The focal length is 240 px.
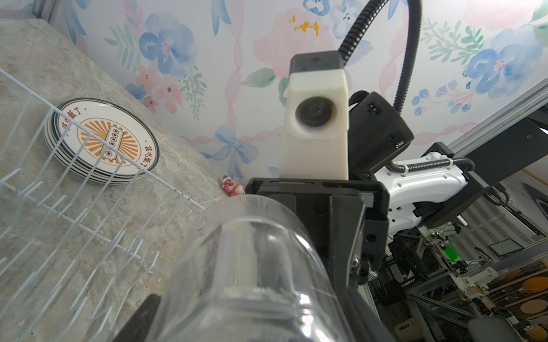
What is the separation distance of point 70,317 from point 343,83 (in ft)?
1.202

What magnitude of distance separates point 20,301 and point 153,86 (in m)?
0.543

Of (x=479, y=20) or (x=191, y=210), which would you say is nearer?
(x=191, y=210)

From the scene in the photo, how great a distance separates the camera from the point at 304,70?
0.141m

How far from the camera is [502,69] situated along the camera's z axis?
637 mm

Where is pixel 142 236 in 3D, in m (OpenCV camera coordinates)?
(-0.226, 0.105, 0.393)

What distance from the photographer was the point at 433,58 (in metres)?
0.617

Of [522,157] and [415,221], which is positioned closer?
[415,221]

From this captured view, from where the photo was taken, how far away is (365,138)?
232mm

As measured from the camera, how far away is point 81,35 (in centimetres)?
57.3

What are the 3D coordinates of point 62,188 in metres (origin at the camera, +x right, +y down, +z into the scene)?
(-0.323, 0.025, 0.332)

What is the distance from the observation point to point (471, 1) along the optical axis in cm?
56.3

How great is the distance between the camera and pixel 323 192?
170mm

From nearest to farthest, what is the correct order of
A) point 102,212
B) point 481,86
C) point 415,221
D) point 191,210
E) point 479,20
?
point 102,212, point 415,221, point 191,210, point 479,20, point 481,86

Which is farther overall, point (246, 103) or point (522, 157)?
point (522, 157)

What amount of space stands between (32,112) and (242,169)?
518 millimetres

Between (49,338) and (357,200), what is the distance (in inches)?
13.46

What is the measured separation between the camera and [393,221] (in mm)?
469

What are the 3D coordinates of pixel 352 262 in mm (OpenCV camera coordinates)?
(43, 48, 146)

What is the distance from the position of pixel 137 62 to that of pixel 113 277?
1.729ft

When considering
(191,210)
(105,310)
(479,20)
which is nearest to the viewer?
(105,310)

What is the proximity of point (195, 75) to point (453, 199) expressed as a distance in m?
0.601

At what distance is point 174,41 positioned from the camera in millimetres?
589
